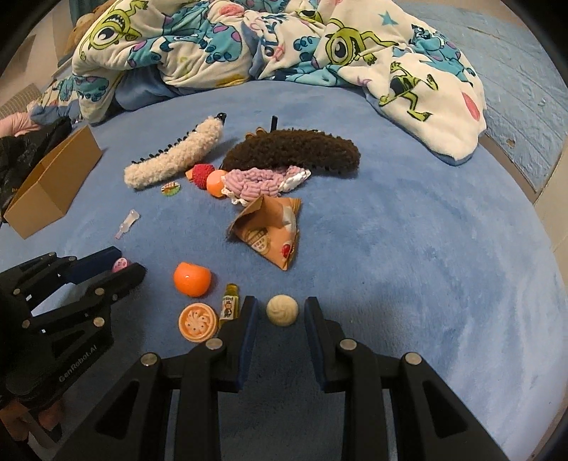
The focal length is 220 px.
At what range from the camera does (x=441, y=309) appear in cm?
11.3

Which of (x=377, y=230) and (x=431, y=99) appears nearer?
(x=377, y=230)

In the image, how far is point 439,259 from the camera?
0.437 feet

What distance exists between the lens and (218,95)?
391 mm

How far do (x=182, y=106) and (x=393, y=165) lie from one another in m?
0.447

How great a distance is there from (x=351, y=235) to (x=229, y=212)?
98 millimetres

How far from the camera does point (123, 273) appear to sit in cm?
12.8

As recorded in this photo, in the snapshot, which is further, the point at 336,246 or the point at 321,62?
the point at 321,62

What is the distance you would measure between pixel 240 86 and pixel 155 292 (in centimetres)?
51.1

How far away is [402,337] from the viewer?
10.9 cm

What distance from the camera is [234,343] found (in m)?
0.081

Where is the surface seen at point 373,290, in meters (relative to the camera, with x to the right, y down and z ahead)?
(0.060, 0.029, 0.128)

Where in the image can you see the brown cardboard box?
(53,185)

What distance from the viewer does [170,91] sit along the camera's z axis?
444 millimetres

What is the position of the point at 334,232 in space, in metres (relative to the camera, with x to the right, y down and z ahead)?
(0.040, -0.009, 0.155)

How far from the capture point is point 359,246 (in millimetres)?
146

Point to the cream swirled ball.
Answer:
(282, 309)

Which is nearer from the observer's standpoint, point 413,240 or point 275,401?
point 275,401

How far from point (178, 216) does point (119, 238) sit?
67mm
